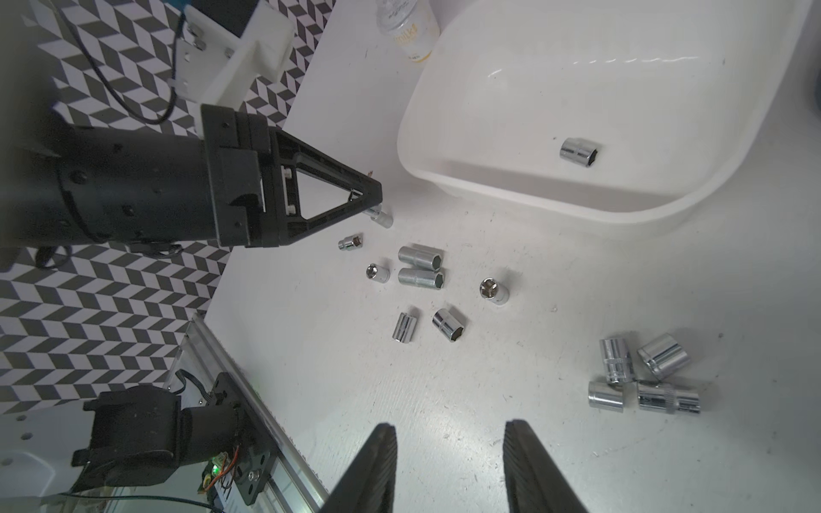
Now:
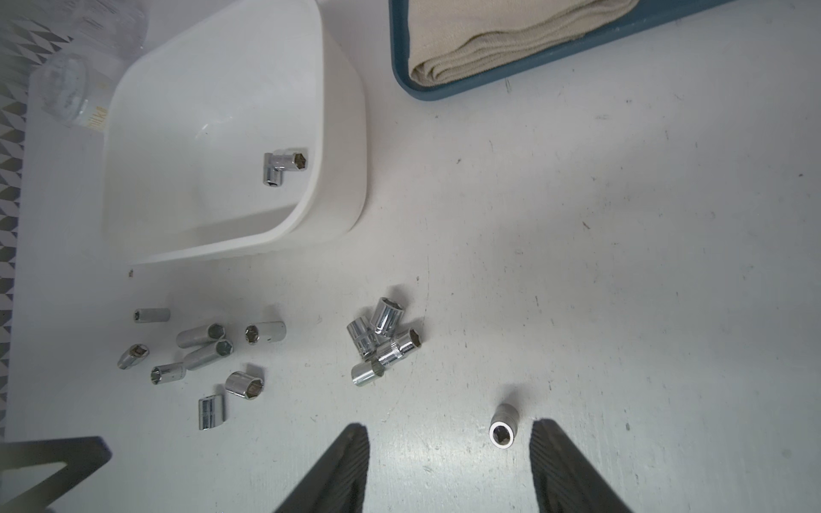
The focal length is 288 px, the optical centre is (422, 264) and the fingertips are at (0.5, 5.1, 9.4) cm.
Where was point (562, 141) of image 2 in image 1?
out of view
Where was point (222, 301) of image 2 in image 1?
[448, 238]
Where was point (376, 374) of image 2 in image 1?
[618, 406]
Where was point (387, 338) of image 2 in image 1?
[655, 380]
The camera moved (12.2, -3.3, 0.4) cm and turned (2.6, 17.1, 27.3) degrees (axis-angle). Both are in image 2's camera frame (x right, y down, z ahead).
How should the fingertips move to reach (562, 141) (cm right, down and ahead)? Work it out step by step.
Match in image 1: out of view, so can't triangulate
Depth: about 17.8 cm
Right of the camera: about 8.6 cm
Down from the camera: about -7.1 cm
Offset = (right, down, depth) - fingertips = (8.6, -7.1, 17.8) - (0.5, 5.1, 9.4) = (8.1, -12.2, 8.4) cm
Between the fingers? no
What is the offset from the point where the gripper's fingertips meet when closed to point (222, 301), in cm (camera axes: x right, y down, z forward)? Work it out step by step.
Match in image 1: (448, 238)
Lens distortion: small
With the camera's turn undone = (448, 238) rotated by (-2.6, -17.1, -27.3) degrees = (352, 262)
Parallax in x = 352 - 222 = 130 px
Pixels from centre = 352 - 422 = -70 px
Depth = (focal length * move right - pixels from centre * move ahead) / parallax = (288 * 12.2 - (-70) * 0.4) / 130 = (3513.6 - (-28)) / 130 = 3541.6 / 130 = 27.2 cm
Right of the camera: about -19.1 cm
Down from the camera: about 3.3 cm
Offset = (right, down, depth) - fingertips = (-19.1, 3.3, 27.2) - (0.5, 5.1, 9.4) = (-19.6, -1.8, 17.8) cm
Between the fingers? no
